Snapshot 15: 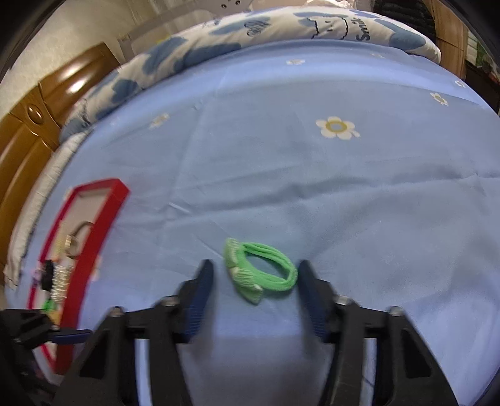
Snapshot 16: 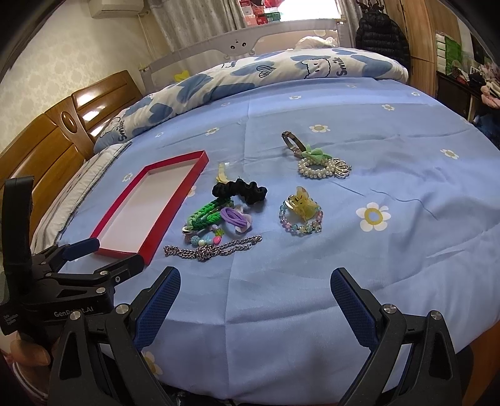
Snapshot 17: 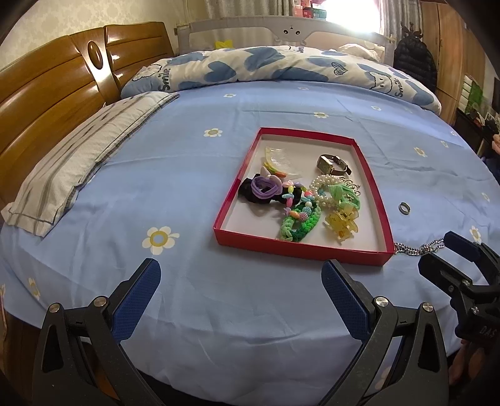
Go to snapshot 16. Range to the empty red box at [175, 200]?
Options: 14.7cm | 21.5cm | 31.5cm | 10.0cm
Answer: 31.5cm
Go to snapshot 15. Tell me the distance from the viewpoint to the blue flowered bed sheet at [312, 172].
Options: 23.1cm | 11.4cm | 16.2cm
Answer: 16.2cm
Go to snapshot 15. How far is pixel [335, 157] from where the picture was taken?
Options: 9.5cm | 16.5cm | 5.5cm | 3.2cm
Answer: 16.5cm
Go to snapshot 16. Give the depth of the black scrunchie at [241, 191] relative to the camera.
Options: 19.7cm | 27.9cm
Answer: 27.9cm
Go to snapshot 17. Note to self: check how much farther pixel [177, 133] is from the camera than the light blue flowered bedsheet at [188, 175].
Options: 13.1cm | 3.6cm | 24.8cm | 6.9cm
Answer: 13.1cm
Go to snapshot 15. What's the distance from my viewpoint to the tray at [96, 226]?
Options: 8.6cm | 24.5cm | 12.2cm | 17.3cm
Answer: 17.3cm
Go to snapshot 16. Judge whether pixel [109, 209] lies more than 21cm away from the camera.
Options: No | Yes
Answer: Yes
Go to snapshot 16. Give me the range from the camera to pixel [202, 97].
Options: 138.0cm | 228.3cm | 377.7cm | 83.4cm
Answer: 83.4cm
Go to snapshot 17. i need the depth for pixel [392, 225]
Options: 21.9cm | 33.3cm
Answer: 21.9cm
